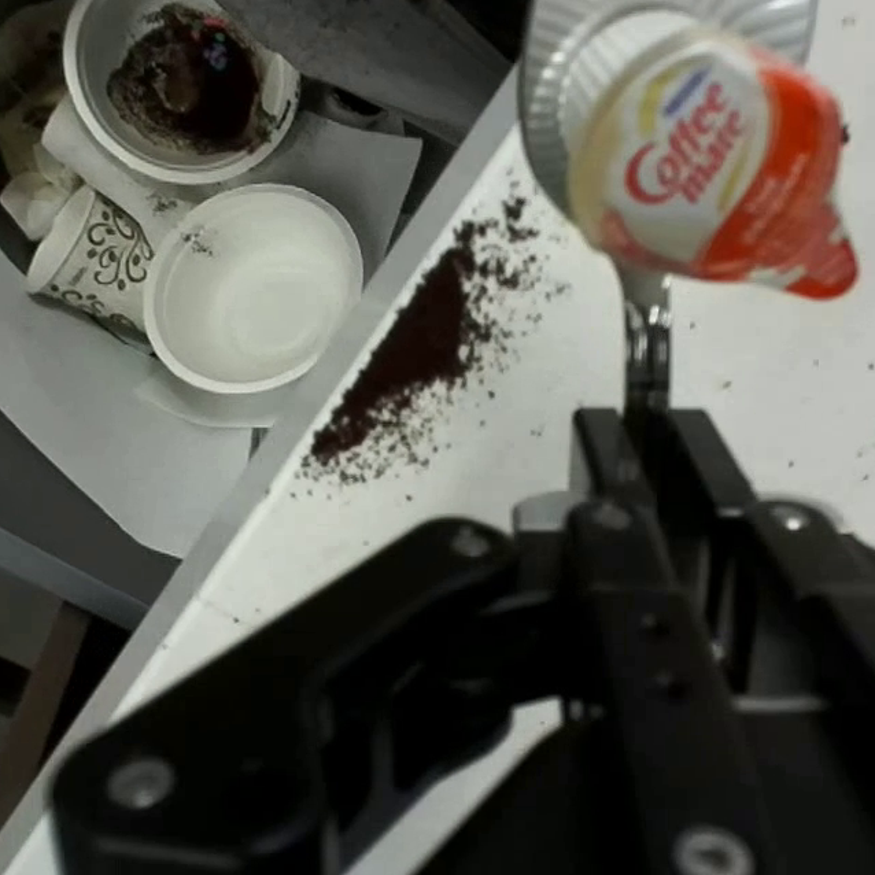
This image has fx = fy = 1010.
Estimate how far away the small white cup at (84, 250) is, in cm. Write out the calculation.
Physical size ≈ 7.8 cm
Edge pixels: (46, 234), (147, 277)
Size in pixels = sqrt((147 - 46)^2 + (277 - 234)^2) = 110 px
Distance from the camera = focal length * physical size / size in pixels = 1010 * 7.8 / 110 = 71.6 cm
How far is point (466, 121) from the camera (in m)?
0.567
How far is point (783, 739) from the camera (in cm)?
9.2
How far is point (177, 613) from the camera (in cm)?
25.8
